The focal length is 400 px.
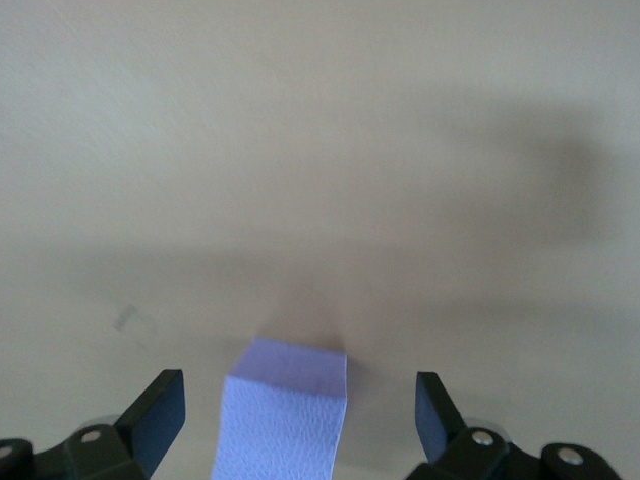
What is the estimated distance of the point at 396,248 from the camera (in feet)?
0.775

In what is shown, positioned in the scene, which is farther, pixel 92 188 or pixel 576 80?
pixel 92 188

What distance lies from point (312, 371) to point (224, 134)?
147 millimetres

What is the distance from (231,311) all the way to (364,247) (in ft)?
0.303

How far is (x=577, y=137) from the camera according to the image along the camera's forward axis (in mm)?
225

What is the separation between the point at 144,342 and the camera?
253 mm

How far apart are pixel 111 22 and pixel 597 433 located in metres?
0.388

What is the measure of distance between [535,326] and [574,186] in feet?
0.283

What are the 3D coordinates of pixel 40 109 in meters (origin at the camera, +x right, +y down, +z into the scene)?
(-0.172, -0.081, 0.244)

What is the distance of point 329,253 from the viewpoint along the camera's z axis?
240 mm

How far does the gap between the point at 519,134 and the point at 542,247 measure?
68mm

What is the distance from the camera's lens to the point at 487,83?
225 mm

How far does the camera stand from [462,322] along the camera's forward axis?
0.776 feet

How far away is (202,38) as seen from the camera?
0.234m

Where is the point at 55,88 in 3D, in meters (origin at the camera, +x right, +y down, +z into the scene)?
(-0.162, -0.092, 0.242)

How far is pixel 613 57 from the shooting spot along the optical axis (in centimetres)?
22.0

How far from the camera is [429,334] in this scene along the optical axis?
0.239 meters

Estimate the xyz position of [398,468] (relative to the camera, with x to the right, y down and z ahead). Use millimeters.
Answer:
(50, 146, 248)

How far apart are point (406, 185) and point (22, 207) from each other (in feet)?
0.790
